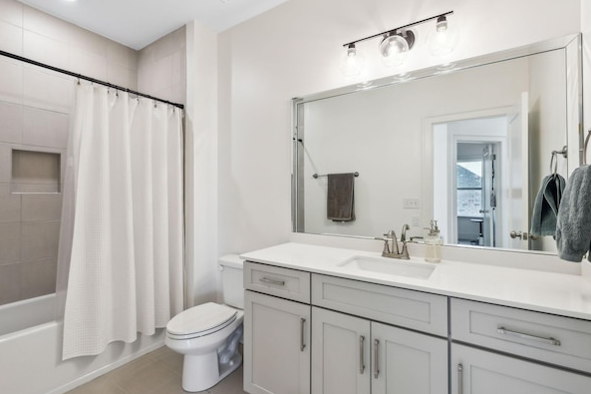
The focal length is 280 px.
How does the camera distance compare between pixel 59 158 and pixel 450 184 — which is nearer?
pixel 450 184

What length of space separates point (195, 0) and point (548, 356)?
278 cm

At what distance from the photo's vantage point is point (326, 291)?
132 cm

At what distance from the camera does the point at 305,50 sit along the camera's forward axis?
201 cm

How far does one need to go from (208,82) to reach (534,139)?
90.6 inches

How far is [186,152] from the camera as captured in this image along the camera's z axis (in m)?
2.44

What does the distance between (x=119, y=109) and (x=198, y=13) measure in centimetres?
100

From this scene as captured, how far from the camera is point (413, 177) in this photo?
5.41ft

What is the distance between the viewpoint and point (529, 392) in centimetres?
91

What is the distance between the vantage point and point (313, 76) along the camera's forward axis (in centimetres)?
198

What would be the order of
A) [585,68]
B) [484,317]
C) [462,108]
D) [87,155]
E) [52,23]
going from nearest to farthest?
[484,317] → [585,68] → [462,108] → [87,155] → [52,23]

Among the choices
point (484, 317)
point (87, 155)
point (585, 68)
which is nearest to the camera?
point (484, 317)

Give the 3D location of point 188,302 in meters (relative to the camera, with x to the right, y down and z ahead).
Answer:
(-0.91, 0.90, 2.40)

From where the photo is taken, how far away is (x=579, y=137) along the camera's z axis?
1228 millimetres

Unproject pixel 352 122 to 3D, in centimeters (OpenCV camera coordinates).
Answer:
(37, -49, 187)

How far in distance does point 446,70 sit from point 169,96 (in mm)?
2196

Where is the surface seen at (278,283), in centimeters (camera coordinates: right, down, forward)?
(-9, 45, 147)

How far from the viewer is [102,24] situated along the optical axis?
240 cm

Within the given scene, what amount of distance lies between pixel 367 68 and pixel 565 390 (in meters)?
1.70

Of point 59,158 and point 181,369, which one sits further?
point 59,158

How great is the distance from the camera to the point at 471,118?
4.87ft

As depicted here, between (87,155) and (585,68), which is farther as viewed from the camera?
(87,155)

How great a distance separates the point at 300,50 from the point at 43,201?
2326 mm
